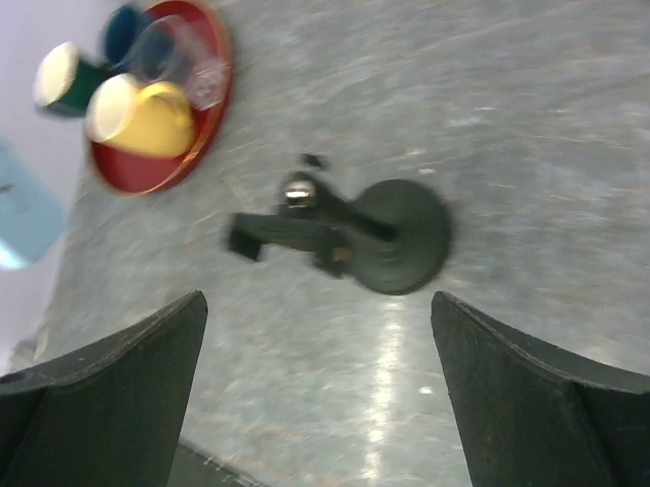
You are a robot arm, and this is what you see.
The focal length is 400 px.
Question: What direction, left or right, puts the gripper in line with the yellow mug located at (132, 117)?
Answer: left

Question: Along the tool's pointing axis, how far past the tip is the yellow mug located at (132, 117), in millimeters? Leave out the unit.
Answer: 329

